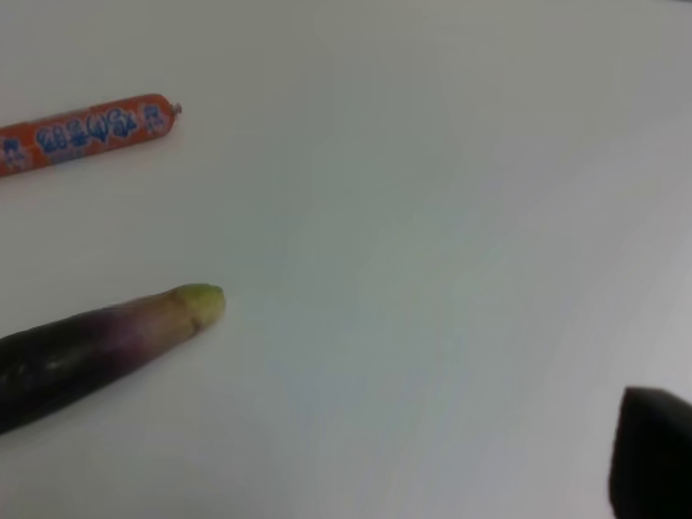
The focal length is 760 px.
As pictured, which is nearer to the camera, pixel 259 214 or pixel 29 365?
pixel 29 365

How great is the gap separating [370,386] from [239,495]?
0.090 meters

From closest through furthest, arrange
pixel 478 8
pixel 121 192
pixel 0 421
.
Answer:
pixel 0 421, pixel 121 192, pixel 478 8

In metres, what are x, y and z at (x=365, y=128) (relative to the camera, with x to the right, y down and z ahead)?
(0.013, -0.090, 0.534)

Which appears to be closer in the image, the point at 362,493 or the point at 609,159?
the point at 362,493

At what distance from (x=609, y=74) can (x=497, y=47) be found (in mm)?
84

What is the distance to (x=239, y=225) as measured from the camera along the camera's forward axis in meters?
0.483

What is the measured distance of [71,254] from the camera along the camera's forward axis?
0.470 metres

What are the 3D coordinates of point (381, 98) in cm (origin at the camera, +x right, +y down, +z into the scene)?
(2.5, -11.5, 55.2)

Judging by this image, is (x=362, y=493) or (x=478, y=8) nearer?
(x=362, y=493)

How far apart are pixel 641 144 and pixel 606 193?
0.053m

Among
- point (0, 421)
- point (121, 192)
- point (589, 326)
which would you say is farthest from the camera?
point (121, 192)

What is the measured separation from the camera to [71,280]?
458 millimetres

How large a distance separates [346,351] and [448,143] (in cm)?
17.7

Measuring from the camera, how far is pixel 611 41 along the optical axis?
1.932 ft

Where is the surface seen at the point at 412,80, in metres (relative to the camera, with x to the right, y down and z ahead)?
(0.049, -0.130, 0.564)

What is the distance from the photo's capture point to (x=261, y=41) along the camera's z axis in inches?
23.18

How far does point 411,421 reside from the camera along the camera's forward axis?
0.403 m

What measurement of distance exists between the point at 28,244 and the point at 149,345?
126 millimetres

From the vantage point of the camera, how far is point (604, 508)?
1.230ft

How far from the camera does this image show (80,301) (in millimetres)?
450

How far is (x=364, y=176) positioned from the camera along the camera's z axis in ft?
1.668

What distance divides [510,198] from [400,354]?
138mm
